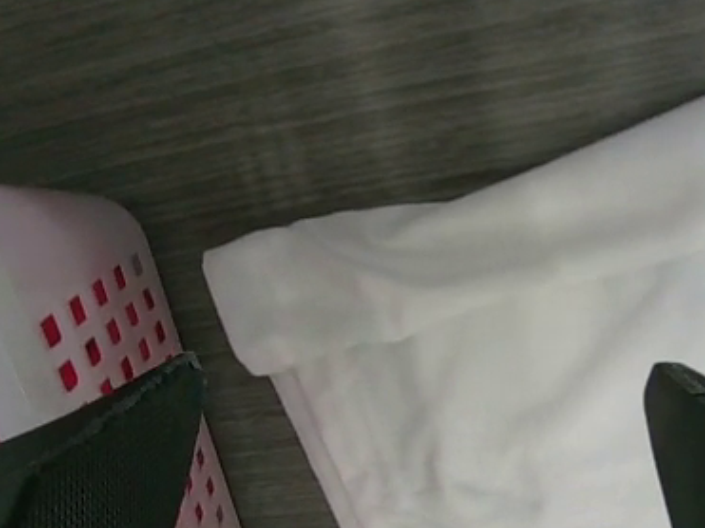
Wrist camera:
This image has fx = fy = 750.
How much distance separates the camera from the spot at (595, 236)? Answer: Around 196 millimetres
How much distance lies between the spot at (578, 247) and the spot at (12, 196), point to point? Answer: Around 138 millimetres
What's the camera depth reading for the spot at (12, 196)? Answer: Around 172 millimetres
